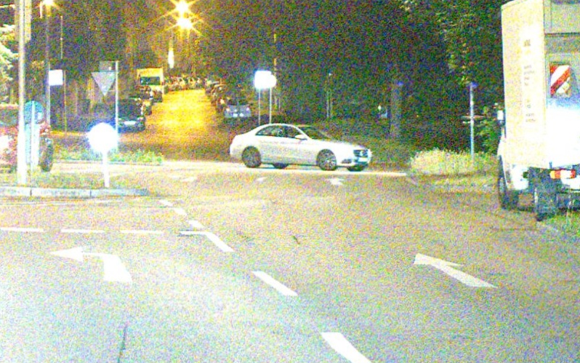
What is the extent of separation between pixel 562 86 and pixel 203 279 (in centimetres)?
1116

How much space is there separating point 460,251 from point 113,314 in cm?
970

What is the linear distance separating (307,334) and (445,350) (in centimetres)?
121

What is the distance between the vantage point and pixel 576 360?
608 inches

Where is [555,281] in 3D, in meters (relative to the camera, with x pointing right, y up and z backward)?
(2.38, -0.89, -22.46)

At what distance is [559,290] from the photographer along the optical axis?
70.2 feet

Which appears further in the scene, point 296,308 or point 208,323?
point 296,308

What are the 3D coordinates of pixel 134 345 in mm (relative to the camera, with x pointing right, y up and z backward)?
(-988, -1034, -15758)

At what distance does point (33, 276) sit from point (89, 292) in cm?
176

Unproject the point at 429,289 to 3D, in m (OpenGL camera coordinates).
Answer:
(1.18, -0.90, -21.05)

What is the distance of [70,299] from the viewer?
19177 millimetres

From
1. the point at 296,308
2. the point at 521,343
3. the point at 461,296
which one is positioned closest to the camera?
the point at 521,343

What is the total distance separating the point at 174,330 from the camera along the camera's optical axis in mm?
16879

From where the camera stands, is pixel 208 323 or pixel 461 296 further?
pixel 461 296

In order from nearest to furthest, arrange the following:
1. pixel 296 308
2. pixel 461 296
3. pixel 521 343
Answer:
pixel 521 343
pixel 296 308
pixel 461 296

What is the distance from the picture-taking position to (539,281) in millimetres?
22390

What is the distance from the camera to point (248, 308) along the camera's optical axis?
18839 mm

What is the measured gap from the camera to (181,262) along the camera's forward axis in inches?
942

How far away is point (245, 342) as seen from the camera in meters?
16.3

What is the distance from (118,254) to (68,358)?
32.8 feet

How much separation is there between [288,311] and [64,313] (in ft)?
5.64

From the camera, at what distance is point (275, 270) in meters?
23.0
